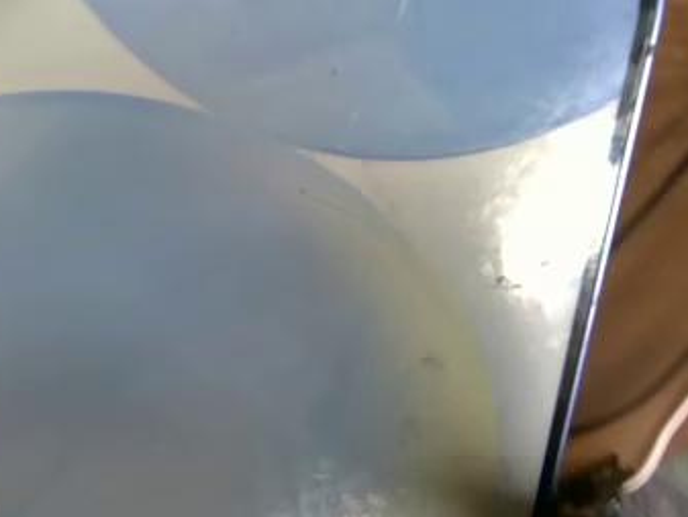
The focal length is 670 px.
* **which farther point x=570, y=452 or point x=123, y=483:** point x=570, y=452
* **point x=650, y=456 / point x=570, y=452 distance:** 14.2 cm
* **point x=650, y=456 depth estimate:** 62.0 cm
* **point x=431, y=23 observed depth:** 6.9 cm
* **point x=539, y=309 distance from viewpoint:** 8.0 cm
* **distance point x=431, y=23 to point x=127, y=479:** 6.3 cm
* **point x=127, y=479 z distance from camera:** 8.0 cm
